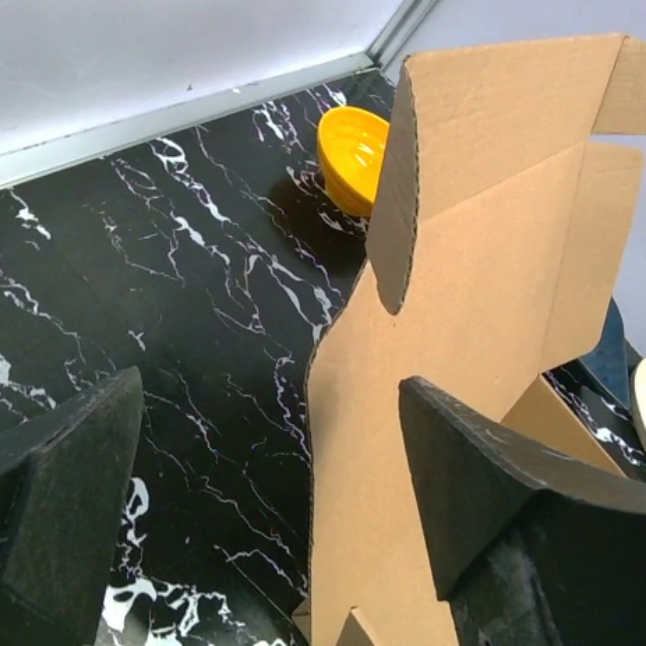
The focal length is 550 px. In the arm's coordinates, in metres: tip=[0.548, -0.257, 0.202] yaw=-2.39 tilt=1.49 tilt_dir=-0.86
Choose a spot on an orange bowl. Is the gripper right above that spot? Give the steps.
Orange bowl: at (353, 133)
Going straight down, the gripper lands at: (113, 536)
Offset right in the picture ~ 0.147 m
Offset up in the picture ~ 0.368 m
Picture right, in the arm's axes = (cos(yaw), sin(yaw)) = (cos(-2.39), sin(-2.39)) = (-0.731, -0.683)
Picture up, in the arm's axes = (-sin(yaw), cos(yaw)) = (0.683, -0.731)
Move = offset right * picture right + offset up * picture up = 0.147 * (-0.731, -0.683) + 0.368 * (0.683, -0.731) = (0.144, -0.369) m
Goal = tip + move = (0.548, -0.257) + (0.144, -0.369) = (0.692, -0.626) m
Distance to move = sqrt(0.144**2 + (-0.369)**2) = 0.396 m
Lined up (within 0.02 m)? 0.396 >= 0.02, so no
